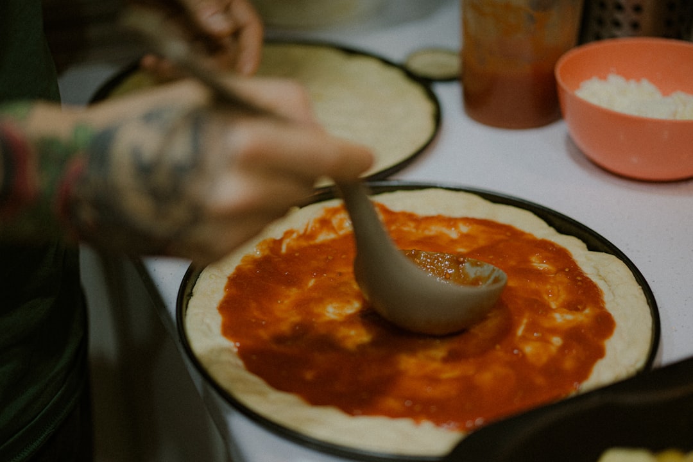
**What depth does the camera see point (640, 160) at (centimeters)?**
70.8 cm.

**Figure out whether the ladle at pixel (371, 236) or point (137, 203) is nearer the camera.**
Point (137, 203).

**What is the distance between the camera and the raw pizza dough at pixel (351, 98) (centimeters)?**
89.2 cm.

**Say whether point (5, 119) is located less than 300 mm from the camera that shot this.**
No.

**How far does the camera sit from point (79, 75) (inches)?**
38.3 in.

